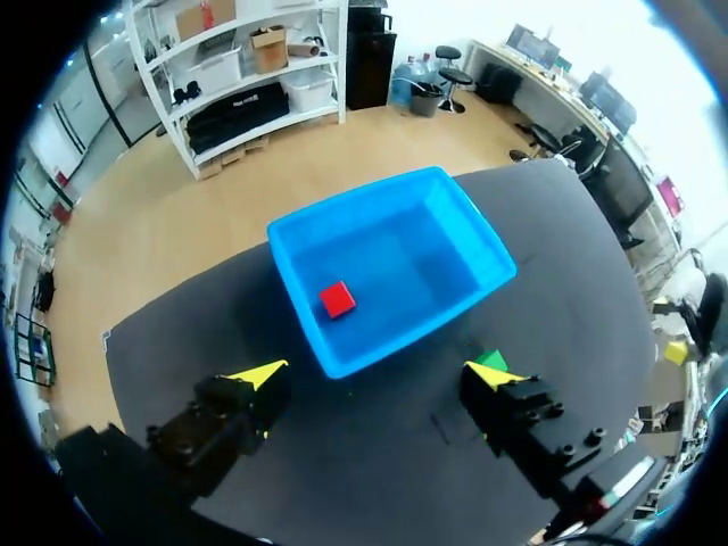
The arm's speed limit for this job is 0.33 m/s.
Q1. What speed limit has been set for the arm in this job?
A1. The arm's speed limit is 0.33 m/s.

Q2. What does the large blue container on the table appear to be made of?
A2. Plastic

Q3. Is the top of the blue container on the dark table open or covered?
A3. The top of the blue container is open.

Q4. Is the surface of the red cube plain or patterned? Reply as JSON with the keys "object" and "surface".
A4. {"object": "red cube", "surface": "plain"}

Q5. Tell me the distance from the viewpoint to the blue box near (478, 239). Use centimeters. Number only.
A5. 26.9

